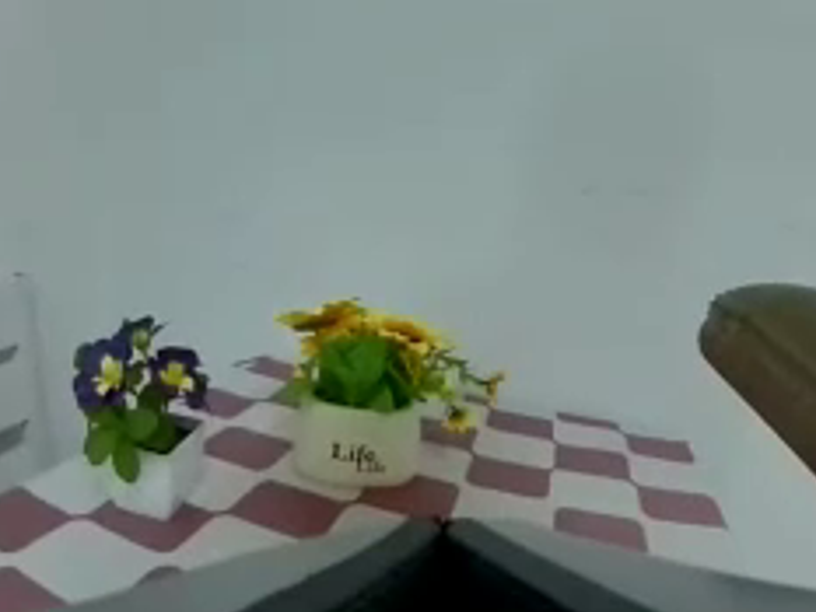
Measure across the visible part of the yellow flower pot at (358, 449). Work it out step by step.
Real size ≈ 8.8 cm
Edge pixels: (299, 440), (418, 453)
Size in the image = √((418 − 299)² + (453 − 440)²) = 120 px
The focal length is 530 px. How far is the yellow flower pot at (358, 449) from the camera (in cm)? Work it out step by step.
Depth = focal length × real size ÷ size in the image = 530 × 8.8 ÷ 120 = 38.9 cm
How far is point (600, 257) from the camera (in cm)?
61.0
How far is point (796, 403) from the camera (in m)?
0.16
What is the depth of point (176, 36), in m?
0.65
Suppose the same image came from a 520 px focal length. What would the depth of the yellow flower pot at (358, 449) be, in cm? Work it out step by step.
Depth = focal length × real size ÷ size in the image = 520 × 8.8 ÷ 120 = 38.1 cm
